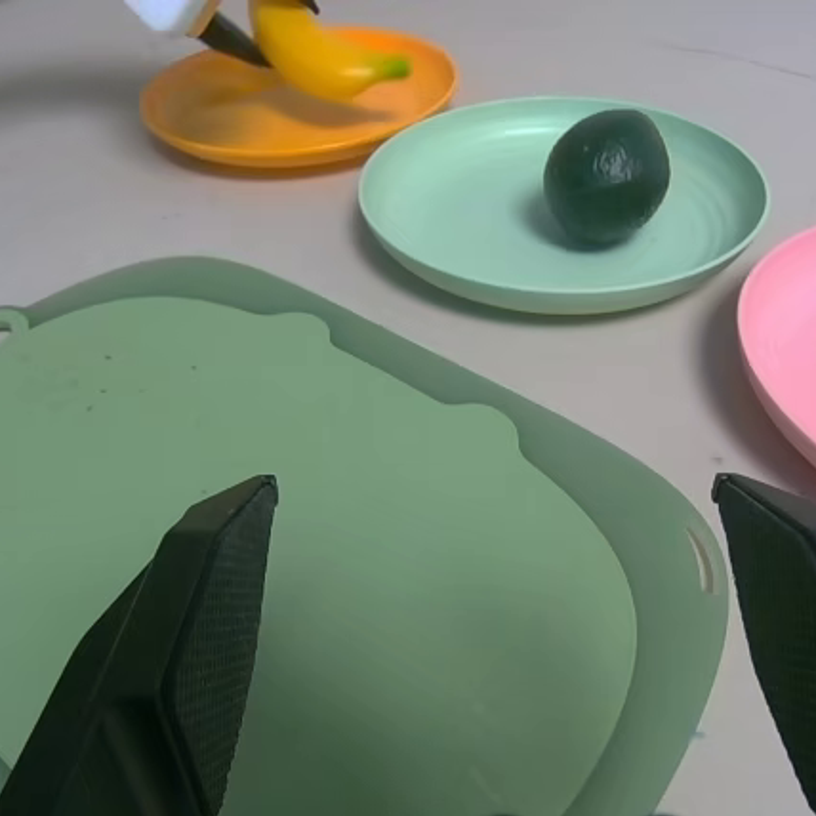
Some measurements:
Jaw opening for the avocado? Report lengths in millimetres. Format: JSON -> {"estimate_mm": 56}
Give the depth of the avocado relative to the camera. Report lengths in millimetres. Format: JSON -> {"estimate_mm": 328}
